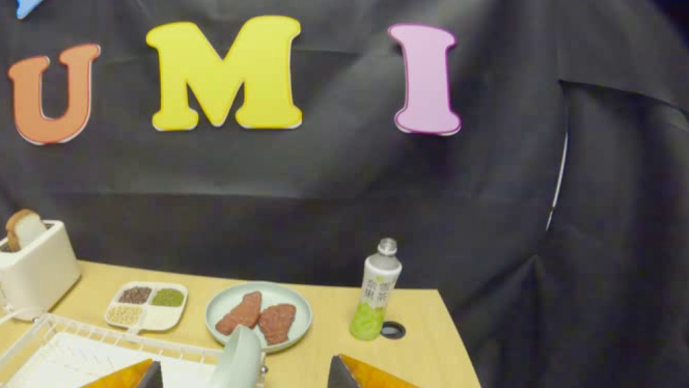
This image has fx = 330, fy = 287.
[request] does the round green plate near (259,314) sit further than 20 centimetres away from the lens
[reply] yes
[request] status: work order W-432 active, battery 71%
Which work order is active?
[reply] The active work order is W-432.
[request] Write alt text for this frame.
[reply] A tabletop with play-kitchen style food and a drink bottle in front of a black backdrop with colorful letters.
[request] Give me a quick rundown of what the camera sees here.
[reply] A light wood table holds a white toaster with bread in it, a divided dish, a plate with two brown meat-like pieces, a bottle and a white wire rack with a pale cup on it. Behind the table hangs a black cloth with large colorful letters on it. Two orange-tipped gripper fingers show at the bottom edge.
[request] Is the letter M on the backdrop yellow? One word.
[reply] Yes
